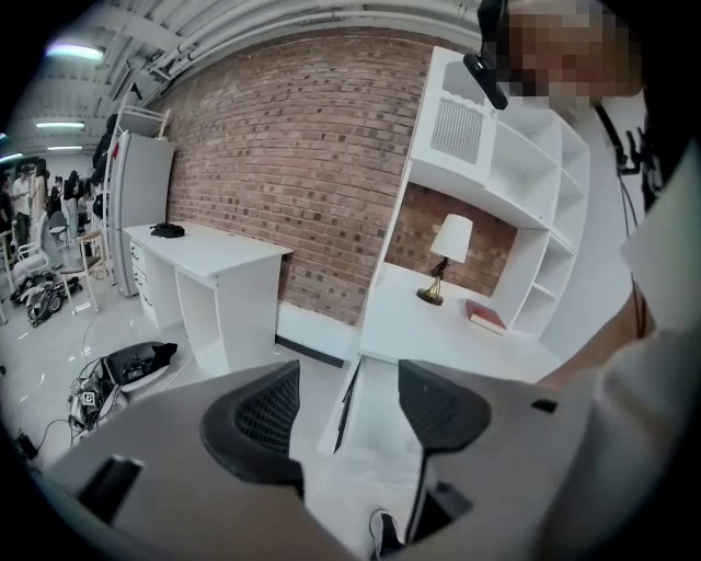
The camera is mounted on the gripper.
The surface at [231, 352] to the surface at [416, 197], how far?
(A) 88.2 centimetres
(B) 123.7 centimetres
B
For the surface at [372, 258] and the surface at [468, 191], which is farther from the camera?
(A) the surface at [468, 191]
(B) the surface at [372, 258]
B
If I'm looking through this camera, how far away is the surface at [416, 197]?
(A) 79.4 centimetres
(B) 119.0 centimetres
A
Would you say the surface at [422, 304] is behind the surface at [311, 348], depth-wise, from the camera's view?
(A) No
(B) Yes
A
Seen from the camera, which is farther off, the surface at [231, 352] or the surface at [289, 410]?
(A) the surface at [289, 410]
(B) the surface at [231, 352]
B
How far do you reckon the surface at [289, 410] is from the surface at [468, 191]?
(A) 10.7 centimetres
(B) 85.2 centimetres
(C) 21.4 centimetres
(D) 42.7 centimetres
B
